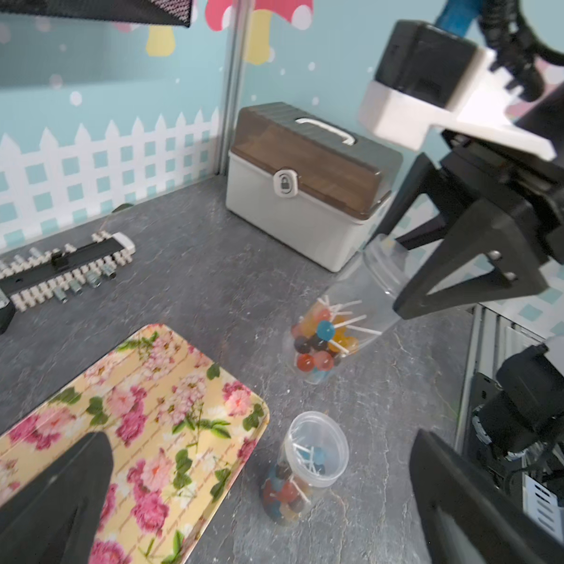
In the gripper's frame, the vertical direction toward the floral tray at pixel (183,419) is down.
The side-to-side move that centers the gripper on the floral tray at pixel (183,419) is 89 millimetres left.
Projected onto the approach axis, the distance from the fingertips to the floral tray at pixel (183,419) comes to 200 millimetres.
